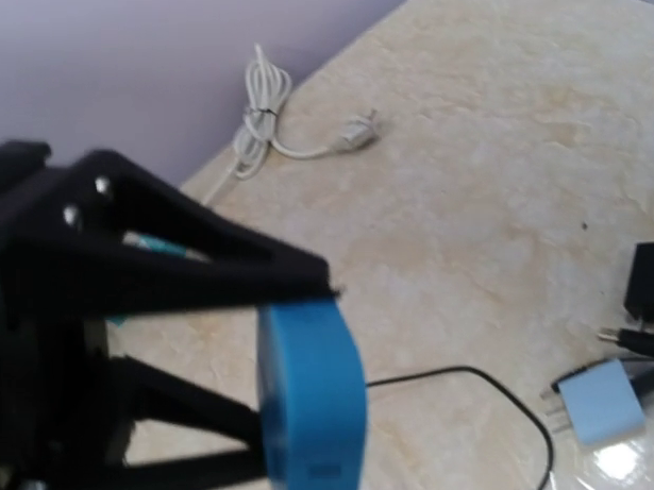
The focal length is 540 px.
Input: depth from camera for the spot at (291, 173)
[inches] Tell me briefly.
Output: 23.7 in or so.
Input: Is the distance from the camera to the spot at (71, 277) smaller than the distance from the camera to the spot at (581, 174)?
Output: yes
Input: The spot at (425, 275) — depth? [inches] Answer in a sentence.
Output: It's 17.6 in away.
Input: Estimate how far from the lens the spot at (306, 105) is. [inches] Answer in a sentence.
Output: The camera is 25.9 in from the spot at (306, 105).
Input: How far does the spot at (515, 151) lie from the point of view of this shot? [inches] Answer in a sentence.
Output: It's roughly 18.6 in from the lens.
